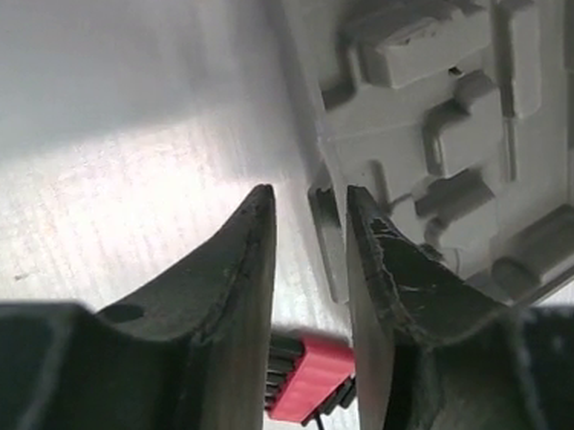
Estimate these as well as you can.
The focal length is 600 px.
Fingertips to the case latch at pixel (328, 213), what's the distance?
1.9 in
